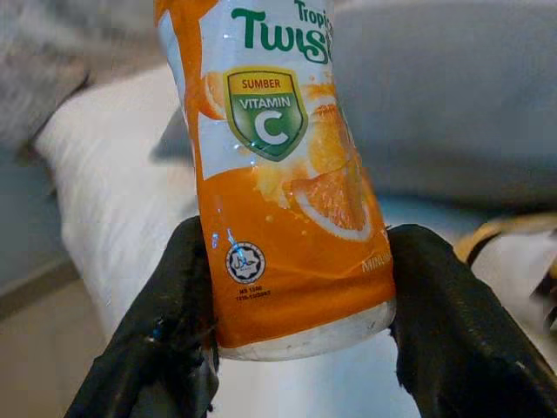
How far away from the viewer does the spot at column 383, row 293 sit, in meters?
The camera is 0.077 m from the spot at column 383, row 293.
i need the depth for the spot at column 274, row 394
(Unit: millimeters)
Close to 225 mm.
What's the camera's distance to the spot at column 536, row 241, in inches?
Its depth is about 8.2 in.
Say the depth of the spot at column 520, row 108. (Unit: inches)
Maybe 8.3 in.
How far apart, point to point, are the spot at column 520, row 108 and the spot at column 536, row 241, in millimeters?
approx 79 mm
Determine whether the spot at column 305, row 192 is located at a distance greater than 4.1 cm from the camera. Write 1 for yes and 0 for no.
1
